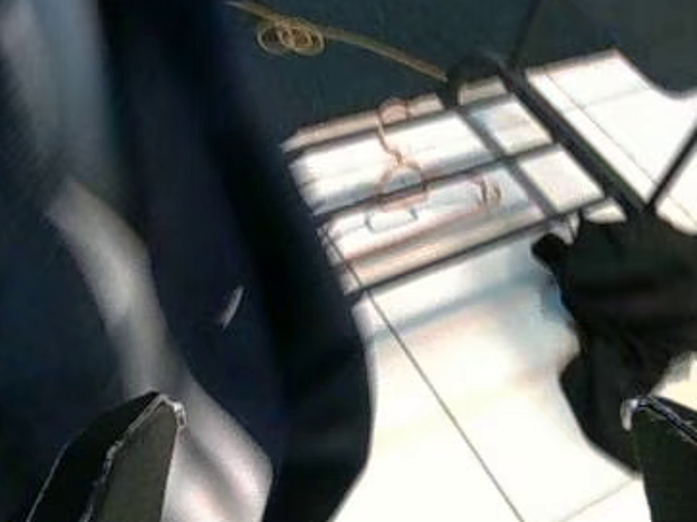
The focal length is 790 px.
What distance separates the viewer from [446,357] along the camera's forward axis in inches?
37.56

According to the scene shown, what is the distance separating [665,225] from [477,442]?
34.8 cm

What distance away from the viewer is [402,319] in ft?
3.21

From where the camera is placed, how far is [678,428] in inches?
3.83

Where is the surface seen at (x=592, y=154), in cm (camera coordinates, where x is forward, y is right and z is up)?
(102.4, 32.1, 14.0)

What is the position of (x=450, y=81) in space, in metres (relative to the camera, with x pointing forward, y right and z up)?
(1.221, 0.159, 0.280)

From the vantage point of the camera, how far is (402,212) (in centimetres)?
107.8

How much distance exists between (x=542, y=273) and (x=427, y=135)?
28.0 cm

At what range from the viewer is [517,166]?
47.06 inches

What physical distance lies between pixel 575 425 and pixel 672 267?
0.719 ft

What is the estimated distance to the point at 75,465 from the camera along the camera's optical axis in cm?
8.5

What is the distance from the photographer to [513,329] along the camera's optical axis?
39.48 inches

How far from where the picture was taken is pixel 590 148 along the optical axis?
1.03 m

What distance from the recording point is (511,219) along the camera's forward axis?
3.666 ft

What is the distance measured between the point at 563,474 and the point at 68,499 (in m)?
0.88

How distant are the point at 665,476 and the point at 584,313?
91.7 cm

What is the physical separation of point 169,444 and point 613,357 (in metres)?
0.91

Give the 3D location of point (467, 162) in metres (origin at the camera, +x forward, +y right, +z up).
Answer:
(1.168, 0.178, 0.147)
